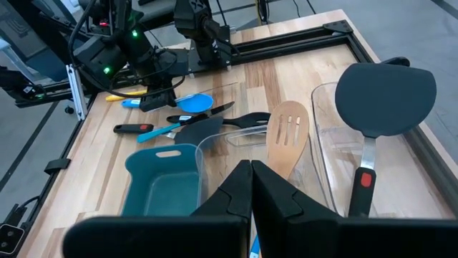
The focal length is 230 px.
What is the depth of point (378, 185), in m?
0.364
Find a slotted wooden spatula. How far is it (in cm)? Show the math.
Pixel: (286, 136)
Opposite edges: (267, 132), (304, 144)
Apparent size = sqrt((304 - 267)**2 + (144 - 132)**2) = 39 px
Physical size ~ 5.6 cm
Depth = focal length * physical size / apparent size = 230 * 5.6 / 39 = 33.0 cm
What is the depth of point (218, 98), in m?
0.568
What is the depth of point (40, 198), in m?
0.490
